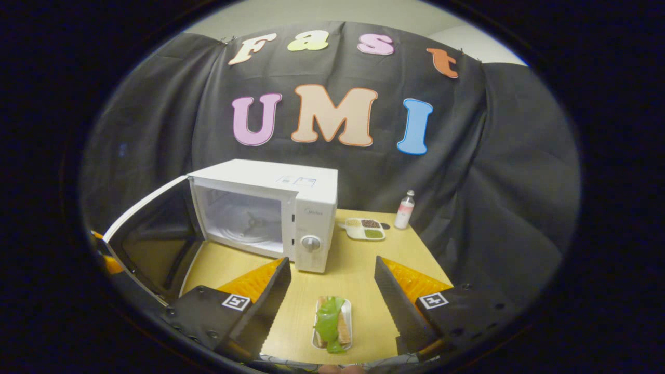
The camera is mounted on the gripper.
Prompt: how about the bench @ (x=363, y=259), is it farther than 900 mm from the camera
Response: No

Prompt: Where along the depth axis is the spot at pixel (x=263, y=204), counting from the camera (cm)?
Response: 63.3 cm

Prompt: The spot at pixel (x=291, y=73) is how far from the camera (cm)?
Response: 61.7 cm

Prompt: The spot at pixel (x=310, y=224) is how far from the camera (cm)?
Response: 36.3 cm

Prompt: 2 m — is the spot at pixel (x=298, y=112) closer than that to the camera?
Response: Yes

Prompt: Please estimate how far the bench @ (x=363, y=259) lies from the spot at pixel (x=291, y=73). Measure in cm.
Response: 98.9 cm

